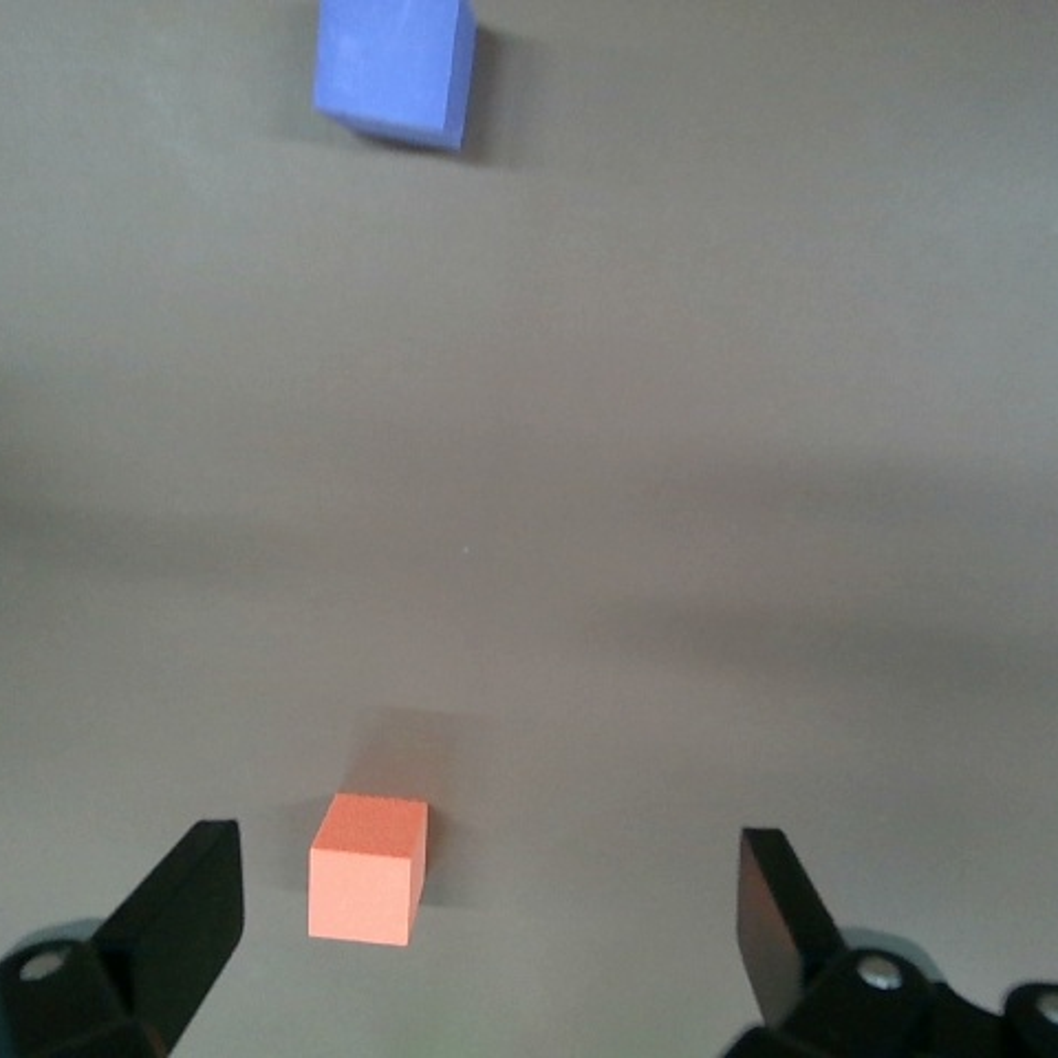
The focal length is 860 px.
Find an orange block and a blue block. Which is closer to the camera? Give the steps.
Orange block: at (369, 843), depth ≈ 50.7 cm
Blue block: at (395, 56), depth ≈ 36.9 cm
Comparison: 36.9 < 50.7
Closer to the camera: blue block
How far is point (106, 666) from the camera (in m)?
0.524
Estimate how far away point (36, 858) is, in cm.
56.7
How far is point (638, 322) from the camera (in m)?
0.459
